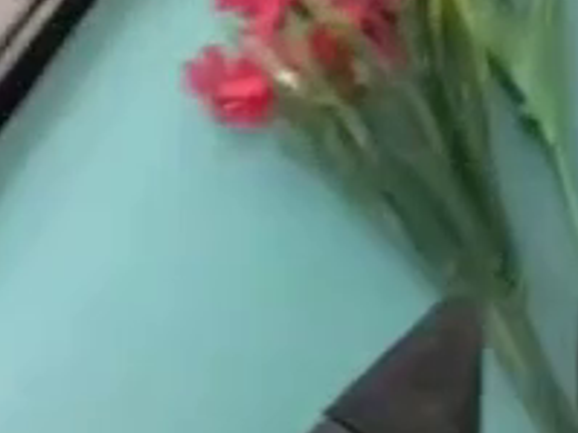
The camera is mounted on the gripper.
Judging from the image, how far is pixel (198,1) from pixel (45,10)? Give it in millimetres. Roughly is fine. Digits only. 64
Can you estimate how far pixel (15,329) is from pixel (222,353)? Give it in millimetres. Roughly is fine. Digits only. 74
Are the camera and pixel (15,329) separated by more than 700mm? no
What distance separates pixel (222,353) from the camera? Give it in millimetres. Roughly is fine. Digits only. 301
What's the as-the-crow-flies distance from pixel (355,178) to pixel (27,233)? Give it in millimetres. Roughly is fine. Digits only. 121
